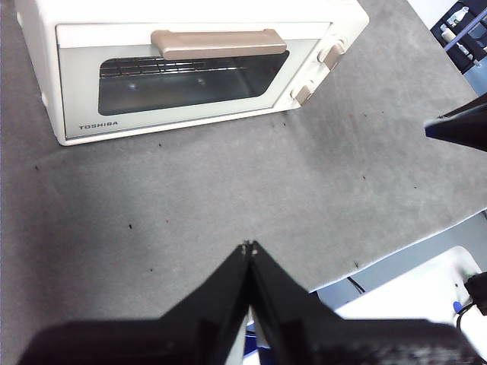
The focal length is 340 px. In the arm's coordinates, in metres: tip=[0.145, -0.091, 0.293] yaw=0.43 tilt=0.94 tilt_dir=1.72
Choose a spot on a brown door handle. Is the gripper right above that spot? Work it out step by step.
Brown door handle: at (205, 45)
Spot straight below the gripper: (150, 347)
Gap right in the image ≈ -0.007 m, after correcting for the viewing angle (in raw pixels, the point is right of the landing spot)
Gap up in the image ≈ 0.225 m
Image right, in the arm's axes = (cos(yaw), sin(yaw)) = (cos(0.43), sin(0.43)) = (0.909, 0.417)
Image up, in the arm's axes = (-sin(yaw), cos(yaw)) = (-0.417, 0.909)
Move = gap right × image right + gap up × image up = -0.007 × (0.909, 0.417) + 0.225 × (-0.417, 0.909) = (-0.100, 0.202) m
Goal = tip + move = (0.145, -0.091) + (-0.100, 0.202) = (0.045, 0.111) m
Length of the move = √((-0.100)² + 0.202²) = 0.225 m
Lined up (within 0.02 m)? 0.225 ≥ 0.02, so no
